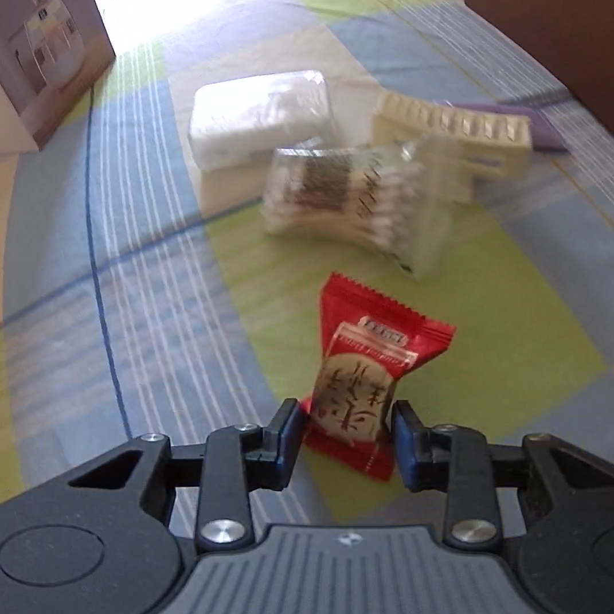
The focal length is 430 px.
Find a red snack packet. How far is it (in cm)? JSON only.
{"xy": [375, 340], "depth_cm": 14.3}
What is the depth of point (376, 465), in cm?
15.2
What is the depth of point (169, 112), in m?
0.276
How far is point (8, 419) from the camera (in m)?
0.177
